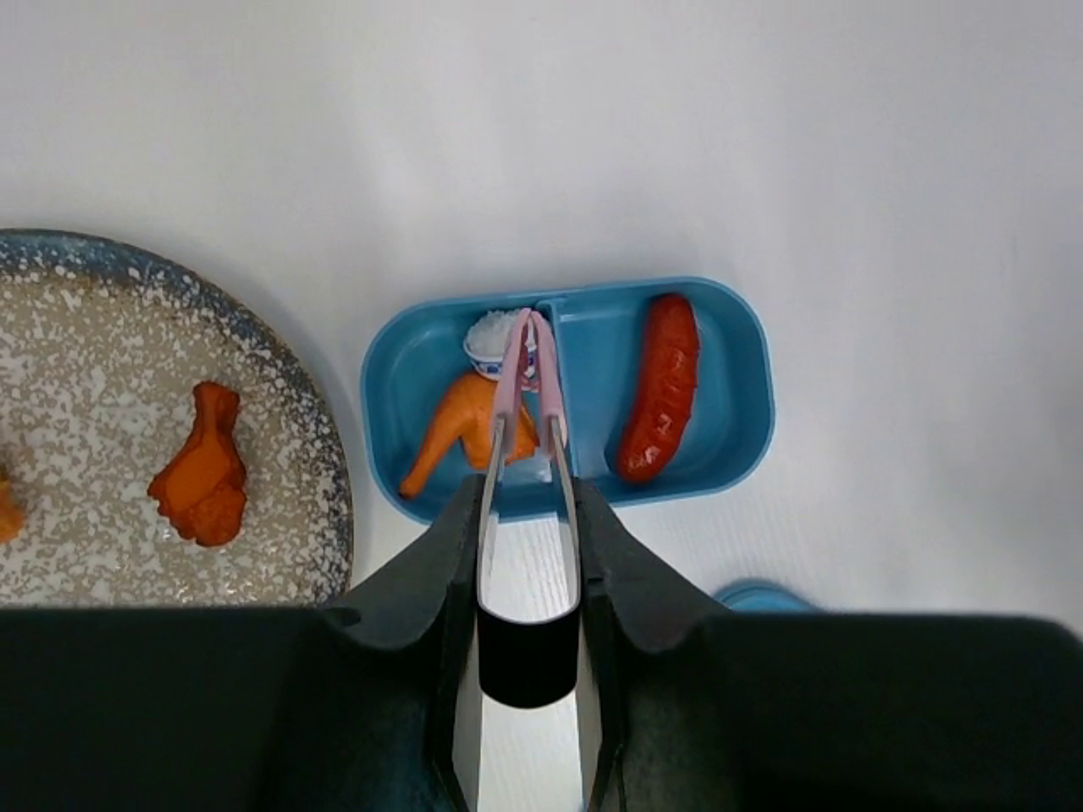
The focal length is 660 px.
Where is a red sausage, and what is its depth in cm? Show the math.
Pixel: (660, 386)
Edge pixels: (643, 482), (684, 296)
Span in pixels = sqrt((684 - 643)**2 + (482 - 296)**2) = 190 px
Real span ~ 9.5 cm
Depth = focal length * real span / span in pixels = 660 * 9.5 / 190 = 33.0 cm
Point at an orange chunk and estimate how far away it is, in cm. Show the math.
Pixel: (203, 488)
Edge pixels: (181, 537), (239, 408)
Span in pixels = sqrt((239 - 181)**2 + (537 - 408)**2) = 141 px
Real span ~ 6.3 cm
Depth = focal length * real span / span in pixels = 660 * 6.3 / 141 = 29.5 cm
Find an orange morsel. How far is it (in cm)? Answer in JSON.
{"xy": [454, 433], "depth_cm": 30.9}
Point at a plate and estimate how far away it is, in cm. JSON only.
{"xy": [102, 356], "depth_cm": 30.7}
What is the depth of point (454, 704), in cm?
7.4
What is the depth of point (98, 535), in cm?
30.5
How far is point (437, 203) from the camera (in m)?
0.34
